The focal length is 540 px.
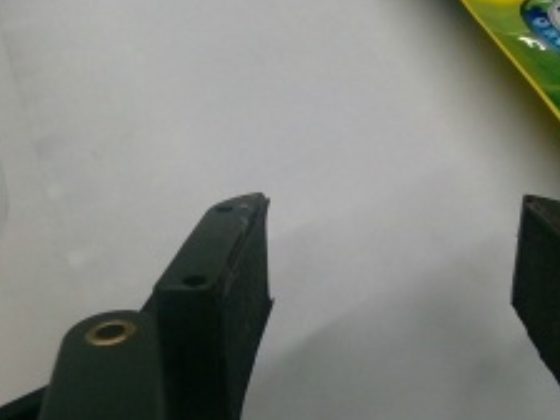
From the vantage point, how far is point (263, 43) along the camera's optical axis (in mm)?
180

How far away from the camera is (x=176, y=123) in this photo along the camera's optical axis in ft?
0.53

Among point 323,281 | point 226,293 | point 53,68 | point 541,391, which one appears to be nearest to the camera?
point 226,293

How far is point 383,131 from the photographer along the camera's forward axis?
149 millimetres

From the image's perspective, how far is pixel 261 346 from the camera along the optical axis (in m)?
0.12

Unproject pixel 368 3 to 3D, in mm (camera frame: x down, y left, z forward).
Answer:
(-72, -31, 186)

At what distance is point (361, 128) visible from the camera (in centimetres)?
15.1

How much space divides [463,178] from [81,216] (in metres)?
0.10

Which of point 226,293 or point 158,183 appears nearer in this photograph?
point 226,293

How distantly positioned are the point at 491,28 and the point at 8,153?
0.463ft

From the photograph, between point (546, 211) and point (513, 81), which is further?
point (513, 81)

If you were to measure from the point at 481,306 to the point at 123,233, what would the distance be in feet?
0.29

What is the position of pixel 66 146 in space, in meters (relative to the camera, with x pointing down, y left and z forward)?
(-0.018, 0.060, 0.162)

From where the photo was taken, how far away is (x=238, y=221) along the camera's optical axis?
9.0 cm

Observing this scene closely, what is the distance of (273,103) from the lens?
0.16 metres

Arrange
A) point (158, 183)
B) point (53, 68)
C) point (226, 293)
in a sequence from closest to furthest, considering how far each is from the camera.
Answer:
point (226, 293) < point (158, 183) < point (53, 68)

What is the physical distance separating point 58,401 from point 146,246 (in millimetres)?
80

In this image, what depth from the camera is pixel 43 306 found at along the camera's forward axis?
131 mm

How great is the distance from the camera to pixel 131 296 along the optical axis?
0.13 meters

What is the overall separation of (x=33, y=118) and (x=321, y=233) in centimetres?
9.8

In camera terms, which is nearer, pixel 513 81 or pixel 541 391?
pixel 541 391

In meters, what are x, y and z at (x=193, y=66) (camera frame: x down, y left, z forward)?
(-0.046, 0.027, 0.177)

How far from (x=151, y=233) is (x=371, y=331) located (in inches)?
2.37
